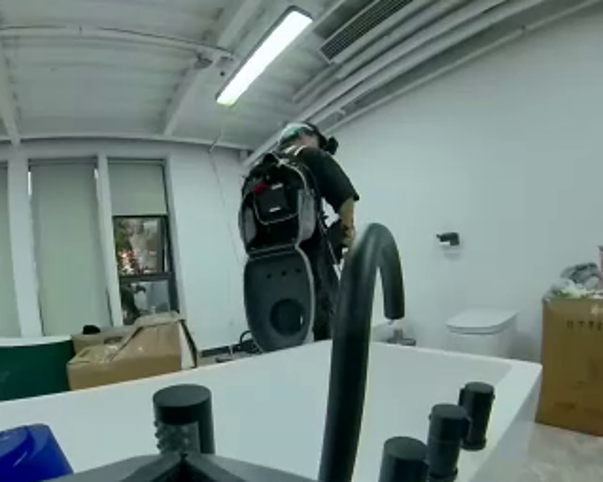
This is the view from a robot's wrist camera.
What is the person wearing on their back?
A dark backpack.

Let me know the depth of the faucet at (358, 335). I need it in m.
The depth is 0.18 m.

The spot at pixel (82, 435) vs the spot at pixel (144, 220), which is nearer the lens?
It looks like the spot at pixel (82, 435) is nearer.

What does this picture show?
A person wearing a backpack stands in a white room with a tub, a toilet and cardboard boxes, seen from behind a black faucet.

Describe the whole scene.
A person in dark clothes with a backpack stands in a white room, beyond a white tub with a curved black faucet and black knobs. There are cardboard boxes on the left and right, and a white toilet against the right-hand wall. Windows with blinds are on the left, and a long light hangs from a ceiling with exposed pipes.

